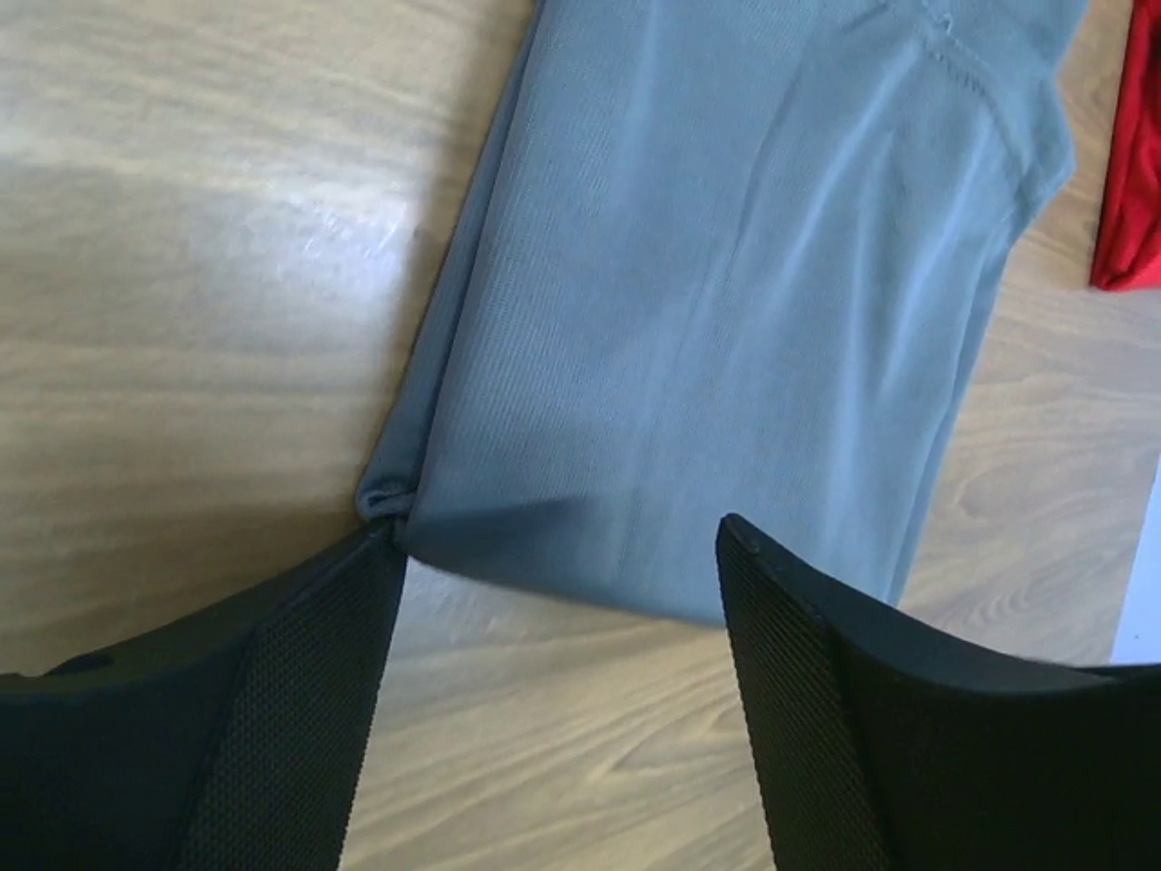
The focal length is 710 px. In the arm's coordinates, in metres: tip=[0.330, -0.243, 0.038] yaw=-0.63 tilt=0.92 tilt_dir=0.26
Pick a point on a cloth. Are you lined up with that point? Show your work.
Cloth: at (1127, 262)
Going straight down, the gripper lands at: (523, 520)
Gap right in the image ≈ 0.383 m
Gap up in the image ≈ 0.066 m
Image right, in the arm's axes = (cos(yaw), sin(yaw)) = (cos(-0.63), sin(-0.63)) = (0.808, -0.589)
Image up, in the arm's axes = (-sin(yaw), cos(yaw)) = (0.589, 0.808)
Move = gap right × image right + gap up × image up = 0.383 × (0.808, -0.589) + 0.066 × (0.589, 0.808) = (0.348, -0.172) m
Goal = tip + move = (0.330, -0.243) + (0.348, -0.172) = (0.678, -0.415) m
Length of the move = √(0.348² + (-0.172)²) = 0.388 m
Lined up (within 0.02 m)? 0.388 ≥ 0.02, so no
